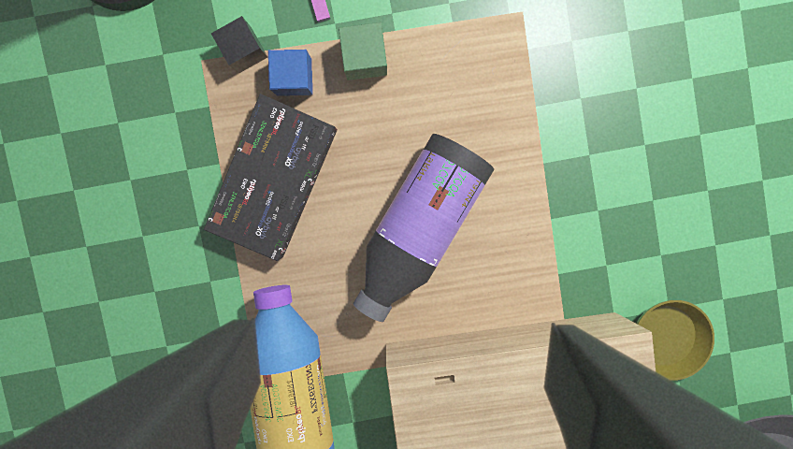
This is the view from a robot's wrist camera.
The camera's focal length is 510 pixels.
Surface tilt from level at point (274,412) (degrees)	9
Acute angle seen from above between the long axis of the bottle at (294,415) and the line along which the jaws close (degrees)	82
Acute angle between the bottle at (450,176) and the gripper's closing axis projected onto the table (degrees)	60
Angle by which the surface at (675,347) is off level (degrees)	0
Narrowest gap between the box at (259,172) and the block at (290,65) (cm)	0.6
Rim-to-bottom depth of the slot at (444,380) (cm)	0.6
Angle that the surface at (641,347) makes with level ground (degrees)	0
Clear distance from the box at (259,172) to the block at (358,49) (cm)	4.3
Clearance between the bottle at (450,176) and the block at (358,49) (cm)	6.5
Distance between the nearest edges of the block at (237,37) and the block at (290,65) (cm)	0.7
